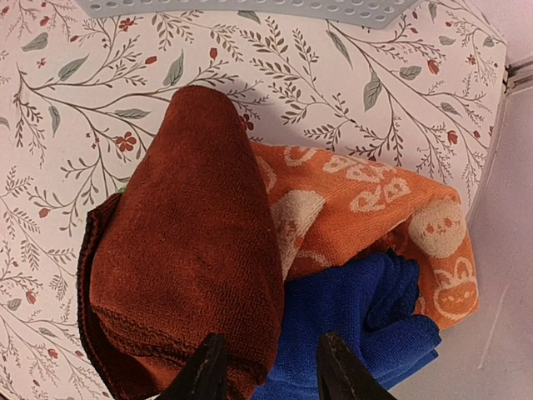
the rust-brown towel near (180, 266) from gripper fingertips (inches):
1.9
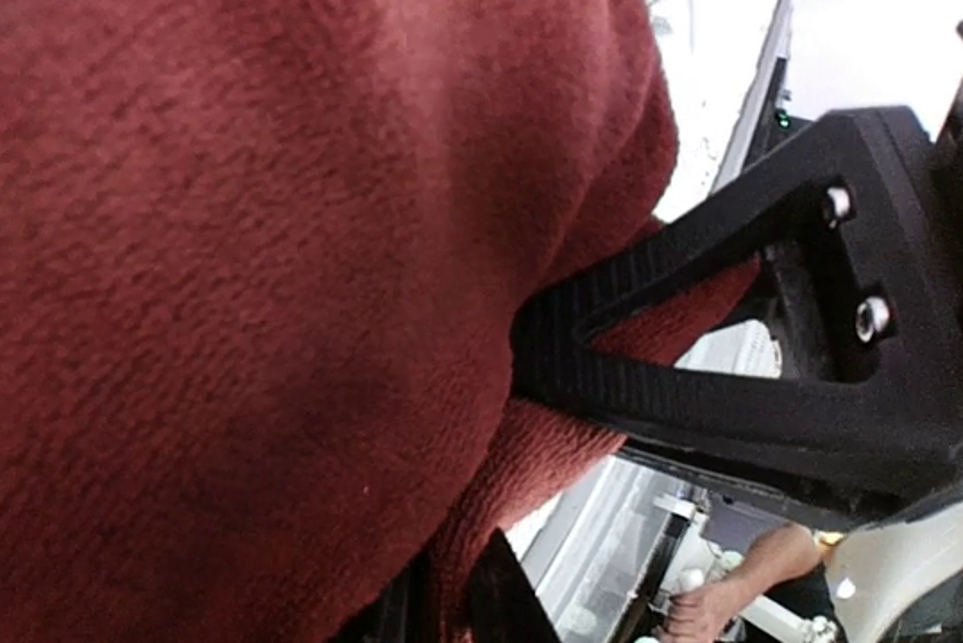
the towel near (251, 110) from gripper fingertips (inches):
3.1
